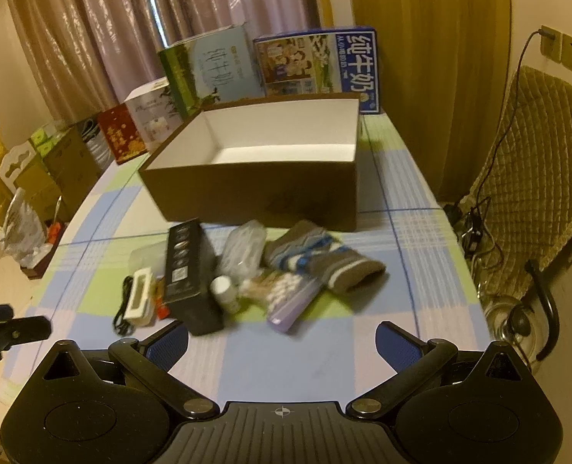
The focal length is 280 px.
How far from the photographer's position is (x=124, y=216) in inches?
21.18

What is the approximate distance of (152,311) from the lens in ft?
1.150

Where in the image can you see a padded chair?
(535, 158)

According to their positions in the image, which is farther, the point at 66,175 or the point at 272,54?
the point at 66,175

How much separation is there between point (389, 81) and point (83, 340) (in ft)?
2.955

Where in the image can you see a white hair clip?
(139,293)

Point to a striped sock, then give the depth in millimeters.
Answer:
[321, 258], 318 millimeters

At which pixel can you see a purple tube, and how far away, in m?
(292, 309), 0.294 m

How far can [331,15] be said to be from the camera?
0.797 meters

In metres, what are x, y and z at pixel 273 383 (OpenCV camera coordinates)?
(-0.013, 0.159, 0.271)

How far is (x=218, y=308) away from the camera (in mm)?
329

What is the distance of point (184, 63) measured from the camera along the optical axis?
1.754 ft

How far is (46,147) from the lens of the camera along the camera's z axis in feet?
3.503

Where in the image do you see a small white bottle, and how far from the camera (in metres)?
[224,292], 0.313 metres

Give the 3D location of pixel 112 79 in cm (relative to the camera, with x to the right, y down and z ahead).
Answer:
(-99.2, -90.7, 126.1)

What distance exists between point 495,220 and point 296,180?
743mm

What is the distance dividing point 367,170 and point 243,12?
119.7cm

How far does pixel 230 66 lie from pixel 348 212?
1.432ft

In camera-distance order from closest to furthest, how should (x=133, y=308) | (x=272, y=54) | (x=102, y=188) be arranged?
(x=133, y=308) → (x=272, y=54) → (x=102, y=188)

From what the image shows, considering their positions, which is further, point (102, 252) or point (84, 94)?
point (84, 94)

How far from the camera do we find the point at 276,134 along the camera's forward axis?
581 millimetres

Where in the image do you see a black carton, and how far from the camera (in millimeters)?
(189, 273), 297 millimeters

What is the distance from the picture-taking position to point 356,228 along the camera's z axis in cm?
40.7
